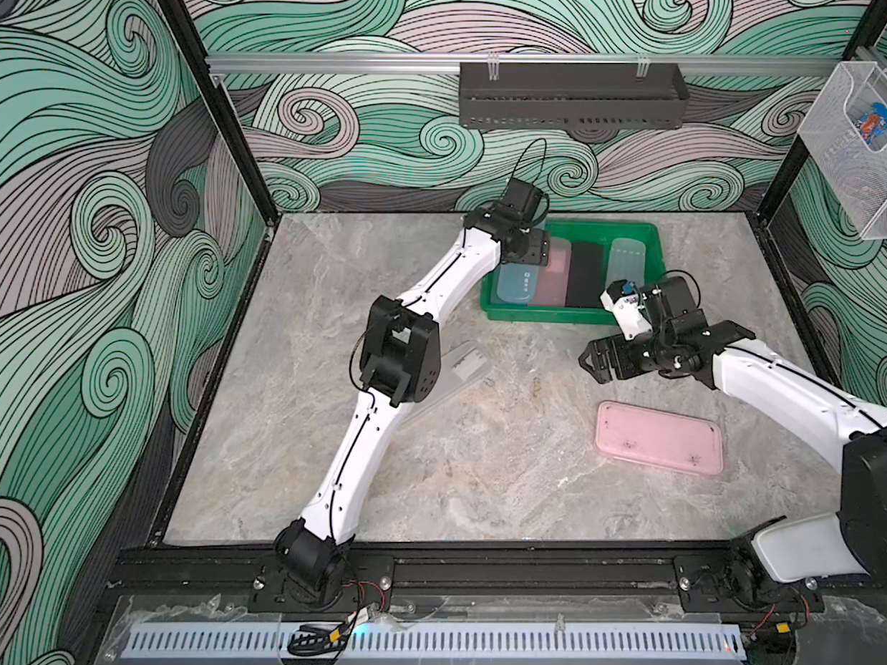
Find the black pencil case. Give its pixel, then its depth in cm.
(585, 273), 110.6 cm
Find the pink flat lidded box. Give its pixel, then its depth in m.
(689, 444), 0.855 m
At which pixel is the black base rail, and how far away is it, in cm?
(384, 583), 74.5 cm
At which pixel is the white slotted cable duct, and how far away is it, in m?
(696, 640), 0.711 m
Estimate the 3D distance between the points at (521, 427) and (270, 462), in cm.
42.4
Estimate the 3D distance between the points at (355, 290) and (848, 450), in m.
0.89
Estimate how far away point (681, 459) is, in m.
0.85
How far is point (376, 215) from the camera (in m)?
1.23
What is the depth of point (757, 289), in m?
1.10
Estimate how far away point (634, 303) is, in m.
0.80
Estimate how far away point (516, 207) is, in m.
0.84
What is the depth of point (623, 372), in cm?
77.8
